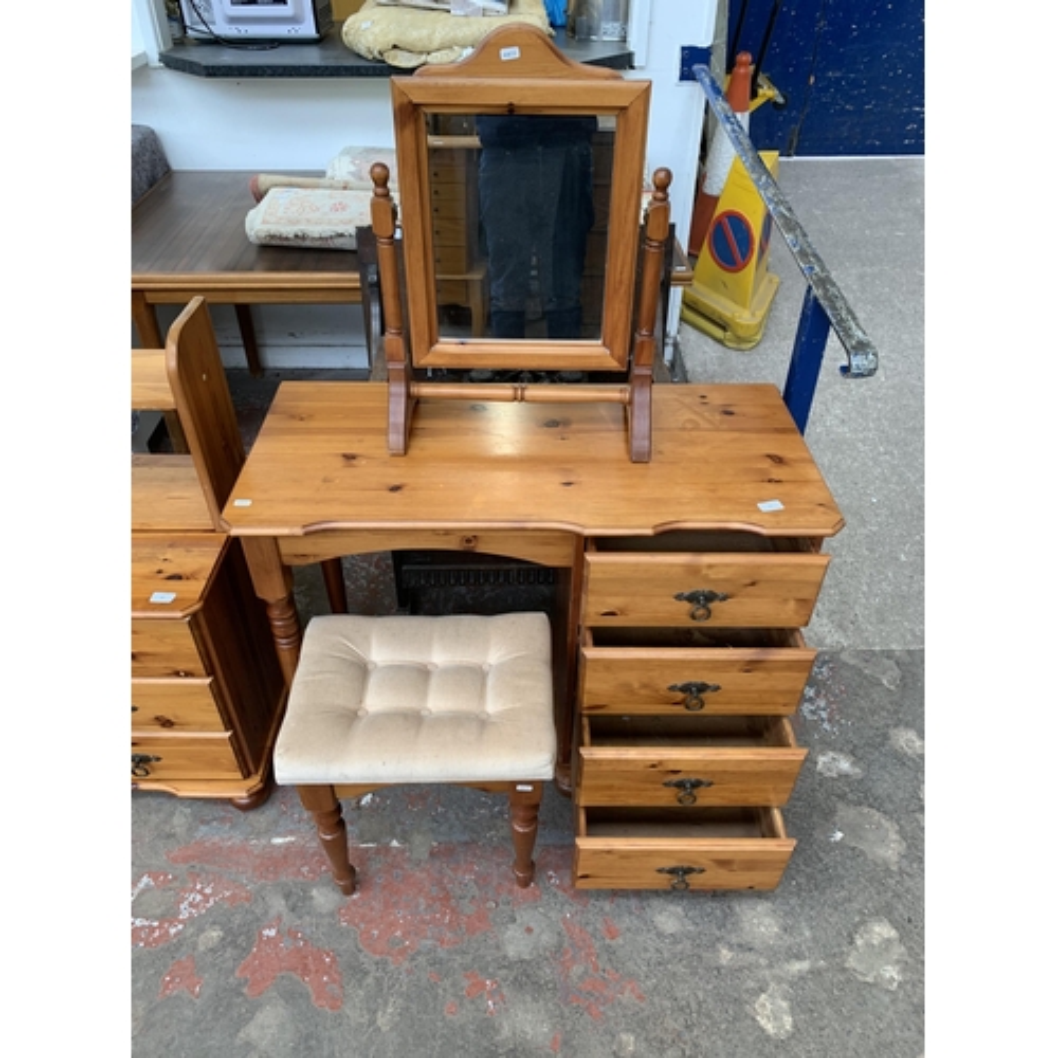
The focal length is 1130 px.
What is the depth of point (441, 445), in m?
2.067
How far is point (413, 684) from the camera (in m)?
2.048
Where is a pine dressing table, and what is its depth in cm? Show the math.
Pixel: (625, 589)
Edge pixels: (290, 381), (803, 754)
Size in the image = sqrt((803 - 290)**2 + (754 - 381)**2) = 634 px
True size ~ 114.1 cm
Distance = focal length * true size / size in the image = 1130 * 114.1 / 634 = 203.4 cm
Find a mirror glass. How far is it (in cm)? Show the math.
Pixel: (519, 223)
Edge pixels: (519, 115), (521, 339)
Size in the image = sqrt((521 - 519)**2 + (339 - 115)**2) = 224 px
True size ~ 38.7 cm
Distance = focal length * true size / size in the image = 1130 * 38.7 / 224 = 195.2 cm
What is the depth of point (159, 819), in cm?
237.4
